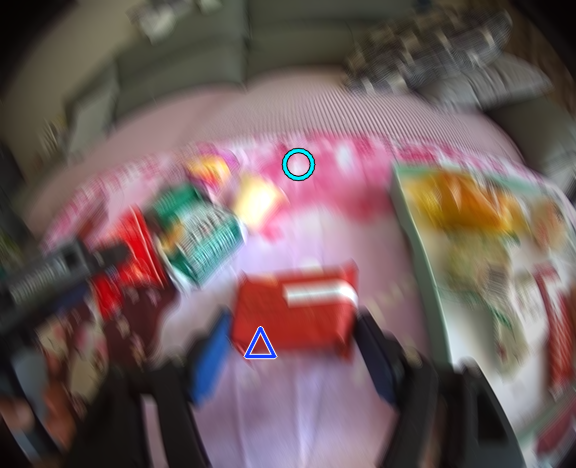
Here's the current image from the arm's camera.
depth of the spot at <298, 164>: 22 centimetres
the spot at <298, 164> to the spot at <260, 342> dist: 18 centimetres
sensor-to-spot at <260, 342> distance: 10 centimetres
